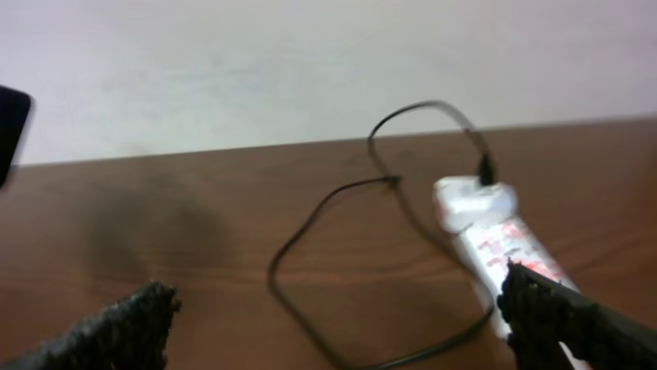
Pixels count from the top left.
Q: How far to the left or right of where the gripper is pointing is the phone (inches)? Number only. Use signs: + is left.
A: 8.3
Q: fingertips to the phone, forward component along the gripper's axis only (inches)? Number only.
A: 5.8
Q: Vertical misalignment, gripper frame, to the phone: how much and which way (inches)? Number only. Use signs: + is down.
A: -0.7
